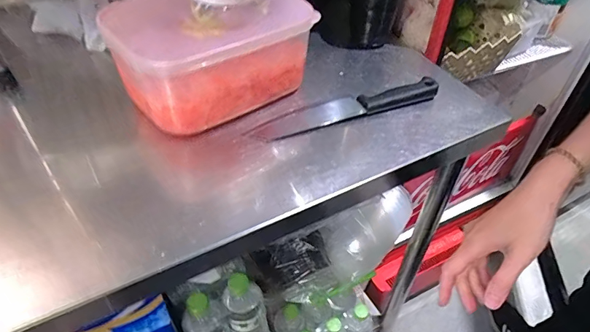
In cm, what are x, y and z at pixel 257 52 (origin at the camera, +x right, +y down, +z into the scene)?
(-4.0, -12.4, 46.7)

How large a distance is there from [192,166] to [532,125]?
102.8 centimetres

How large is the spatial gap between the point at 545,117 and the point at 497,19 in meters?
0.39

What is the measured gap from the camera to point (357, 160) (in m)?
0.47

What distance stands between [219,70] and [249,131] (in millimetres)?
83

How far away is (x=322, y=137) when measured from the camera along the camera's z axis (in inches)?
19.73

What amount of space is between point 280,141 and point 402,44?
35.0cm

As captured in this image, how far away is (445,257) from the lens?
1.17 meters

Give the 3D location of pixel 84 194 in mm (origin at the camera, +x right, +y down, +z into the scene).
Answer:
(-316, 44, 645)

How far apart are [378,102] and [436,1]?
206 mm

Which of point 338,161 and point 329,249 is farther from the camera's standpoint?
point 329,249

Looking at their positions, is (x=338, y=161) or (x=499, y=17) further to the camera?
(x=499, y=17)

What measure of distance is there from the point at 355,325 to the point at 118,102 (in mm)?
599

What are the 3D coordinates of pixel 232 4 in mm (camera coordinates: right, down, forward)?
(-65, -171, 457)

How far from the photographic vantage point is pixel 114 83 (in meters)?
0.62

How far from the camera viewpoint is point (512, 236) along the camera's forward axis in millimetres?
368

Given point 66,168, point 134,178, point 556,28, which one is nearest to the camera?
point 66,168

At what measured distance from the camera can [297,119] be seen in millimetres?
519

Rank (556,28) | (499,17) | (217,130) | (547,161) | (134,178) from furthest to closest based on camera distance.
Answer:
(556,28) → (499,17) → (134,178) → (217,130) → (547,161)

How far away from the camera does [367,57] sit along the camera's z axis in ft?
2.12

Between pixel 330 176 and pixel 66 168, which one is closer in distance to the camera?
pixel 330 176

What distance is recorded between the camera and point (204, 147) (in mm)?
487

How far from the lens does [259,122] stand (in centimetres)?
51.3
